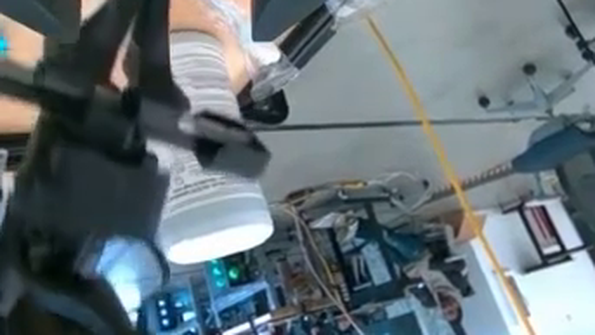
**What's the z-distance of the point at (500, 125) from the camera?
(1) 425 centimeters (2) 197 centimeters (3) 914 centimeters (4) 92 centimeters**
(1)

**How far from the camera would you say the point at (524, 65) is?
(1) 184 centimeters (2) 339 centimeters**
(2)

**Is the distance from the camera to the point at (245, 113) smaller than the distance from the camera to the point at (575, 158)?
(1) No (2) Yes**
(2)

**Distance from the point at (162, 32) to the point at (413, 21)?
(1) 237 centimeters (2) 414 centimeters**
(1)

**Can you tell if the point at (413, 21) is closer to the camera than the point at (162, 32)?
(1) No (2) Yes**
(1)

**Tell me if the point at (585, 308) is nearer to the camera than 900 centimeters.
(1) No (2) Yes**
(2)

